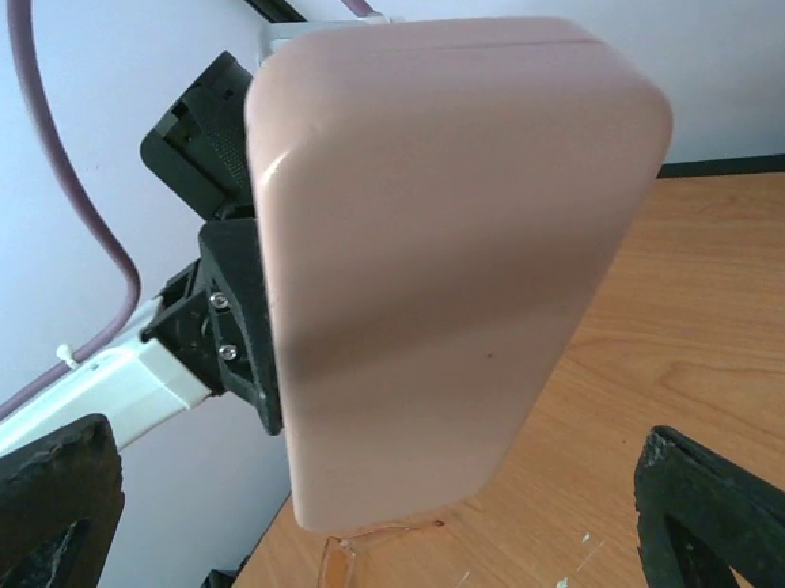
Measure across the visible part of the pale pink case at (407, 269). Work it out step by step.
True size ≈ 6.5 cm
Opposite edges: (267, 288), (619, 242)
Apparent size = sqrt((619 - 267)^2 + (288 - 242)^2) = 355 px
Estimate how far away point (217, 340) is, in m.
0.195
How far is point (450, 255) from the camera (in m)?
0.091
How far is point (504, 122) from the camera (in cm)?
7.5
